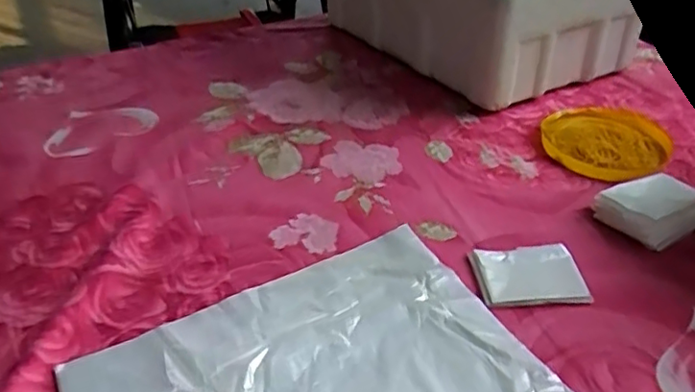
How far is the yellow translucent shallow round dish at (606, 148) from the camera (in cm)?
65.5
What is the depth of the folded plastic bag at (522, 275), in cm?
49.0
